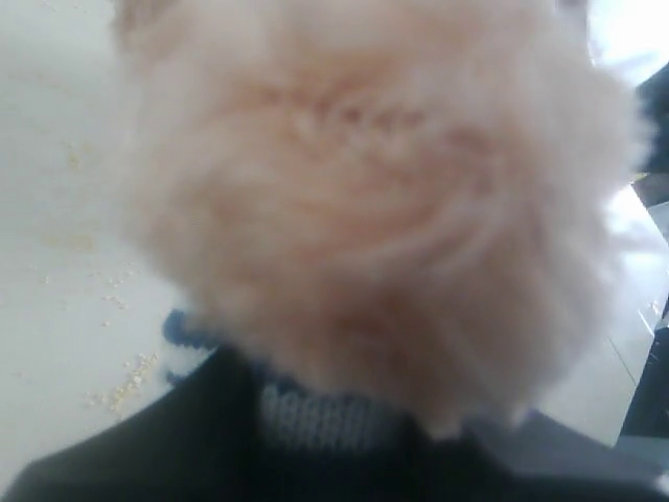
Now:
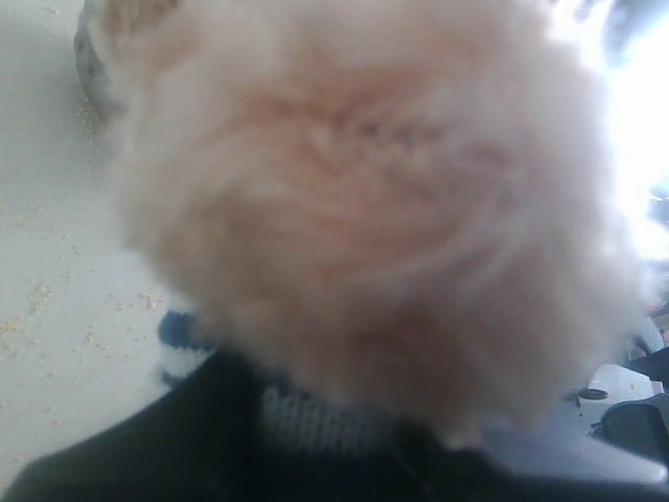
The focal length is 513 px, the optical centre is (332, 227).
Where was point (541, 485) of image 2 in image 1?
on the gripper
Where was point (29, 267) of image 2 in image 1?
[162, 307]
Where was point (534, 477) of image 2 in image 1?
on the gripper
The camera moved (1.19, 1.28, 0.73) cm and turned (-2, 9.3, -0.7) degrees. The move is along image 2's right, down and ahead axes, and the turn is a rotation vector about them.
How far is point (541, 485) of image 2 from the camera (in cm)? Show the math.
Match in image 1: it moves with the camera, so can't triangulate
Depth by eye ≈ 5.8 cm
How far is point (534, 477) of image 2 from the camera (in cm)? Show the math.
Match in image 1: it moves with the camera, so can't triangulate
Depth by eye ≈ 5.9 cm
